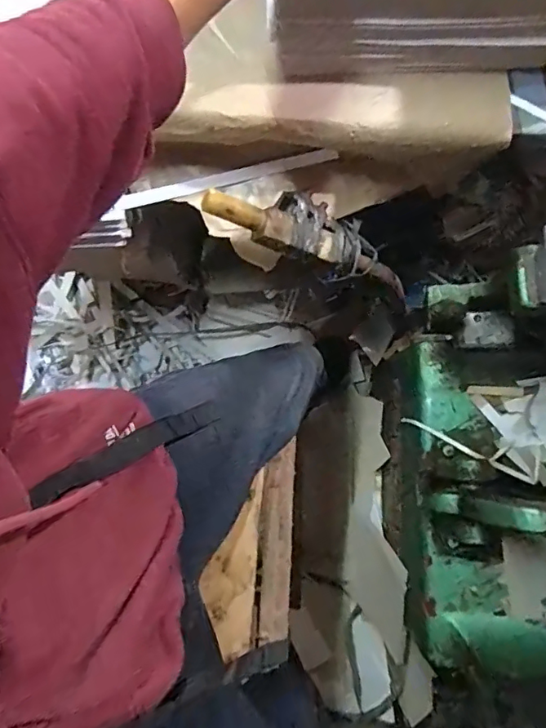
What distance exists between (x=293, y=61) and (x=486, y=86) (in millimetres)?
256

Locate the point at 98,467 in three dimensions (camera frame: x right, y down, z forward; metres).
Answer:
(-0.142, 0.082, 0.453)

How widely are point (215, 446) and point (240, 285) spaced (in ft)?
1.985

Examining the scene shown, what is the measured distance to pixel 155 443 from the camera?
0.508 m

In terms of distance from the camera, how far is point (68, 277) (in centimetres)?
130.3

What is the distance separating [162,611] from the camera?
1.577 feet

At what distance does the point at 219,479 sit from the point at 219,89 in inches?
19.63

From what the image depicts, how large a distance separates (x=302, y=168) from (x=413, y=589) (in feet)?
2.543

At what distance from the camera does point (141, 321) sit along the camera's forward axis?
4.190 feet

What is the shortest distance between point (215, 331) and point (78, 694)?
915mm

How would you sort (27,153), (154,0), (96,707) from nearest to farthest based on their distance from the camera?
(27,153) < (154,0) < (96,707)

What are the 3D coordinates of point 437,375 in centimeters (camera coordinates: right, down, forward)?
(29.2, 1.8, 89.8)

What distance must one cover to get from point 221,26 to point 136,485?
0.557 m

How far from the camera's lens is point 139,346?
50.38 inches

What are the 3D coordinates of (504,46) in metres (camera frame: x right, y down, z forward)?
(0.297, -0.407, 0.584)

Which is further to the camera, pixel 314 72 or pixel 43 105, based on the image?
pixel 314 72

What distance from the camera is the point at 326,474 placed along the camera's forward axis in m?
1.307

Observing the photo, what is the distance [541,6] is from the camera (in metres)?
0.528

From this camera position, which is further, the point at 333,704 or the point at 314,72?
the point at 333,704

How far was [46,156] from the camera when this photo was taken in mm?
288

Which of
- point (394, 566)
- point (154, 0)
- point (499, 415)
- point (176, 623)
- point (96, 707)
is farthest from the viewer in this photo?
point (394, 566)

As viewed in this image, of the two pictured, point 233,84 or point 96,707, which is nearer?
point 96,707

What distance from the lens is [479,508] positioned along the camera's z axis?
675mm
